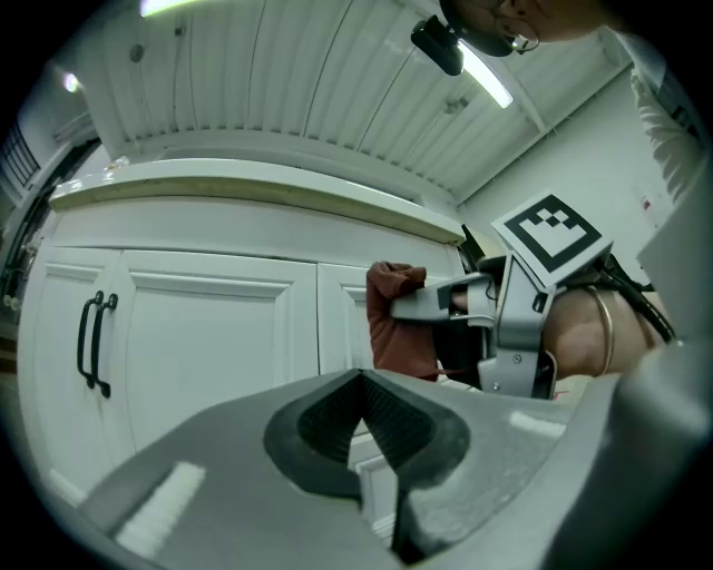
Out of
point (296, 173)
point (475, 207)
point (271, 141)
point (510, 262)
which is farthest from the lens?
point (475, 207)

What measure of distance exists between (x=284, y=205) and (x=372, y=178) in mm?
2206

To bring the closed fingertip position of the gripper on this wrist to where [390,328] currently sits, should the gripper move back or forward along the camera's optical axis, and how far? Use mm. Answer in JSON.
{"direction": "forward", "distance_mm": 57}

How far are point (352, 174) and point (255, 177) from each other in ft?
7.086

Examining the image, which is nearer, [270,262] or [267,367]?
[267,367]

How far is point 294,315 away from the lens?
19.0 centimetres

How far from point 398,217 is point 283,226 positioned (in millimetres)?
197

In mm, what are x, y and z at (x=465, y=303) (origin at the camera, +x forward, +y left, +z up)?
(120, -86, -14)

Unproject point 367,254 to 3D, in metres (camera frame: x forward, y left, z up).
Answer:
(0.265, -0.016, 0.050)

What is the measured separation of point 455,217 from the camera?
229.8 cm

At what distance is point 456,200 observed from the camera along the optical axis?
2451 mm

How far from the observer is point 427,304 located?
138 millimetres

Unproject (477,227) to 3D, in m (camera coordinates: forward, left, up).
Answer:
(2.231, -1.887, 0.910)

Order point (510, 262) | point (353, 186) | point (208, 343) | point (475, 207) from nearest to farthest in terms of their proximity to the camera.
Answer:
1. point (510, 262)
2. point (208, 343)
3. point (353, 186)
4. point (475, 207)

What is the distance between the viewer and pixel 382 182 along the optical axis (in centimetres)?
203.7

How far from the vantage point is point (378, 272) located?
0.158 m

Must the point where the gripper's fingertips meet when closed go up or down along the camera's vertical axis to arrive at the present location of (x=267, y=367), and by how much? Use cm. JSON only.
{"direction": "down", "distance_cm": 3.8}

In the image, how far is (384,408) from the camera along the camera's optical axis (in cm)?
8.0

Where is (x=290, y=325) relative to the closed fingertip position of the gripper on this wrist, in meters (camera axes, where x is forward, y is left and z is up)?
(0.075, 0.085, 0.007)

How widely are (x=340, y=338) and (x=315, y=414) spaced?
0.454ft

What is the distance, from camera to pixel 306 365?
177 mm

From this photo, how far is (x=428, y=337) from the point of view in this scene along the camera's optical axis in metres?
0.150

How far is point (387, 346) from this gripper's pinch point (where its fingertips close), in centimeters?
5.8

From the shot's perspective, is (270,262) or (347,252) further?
(347,252)

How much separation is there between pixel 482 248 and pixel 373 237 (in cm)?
186.3

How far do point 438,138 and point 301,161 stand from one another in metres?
1.725

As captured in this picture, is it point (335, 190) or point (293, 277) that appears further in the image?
point (335, 190)
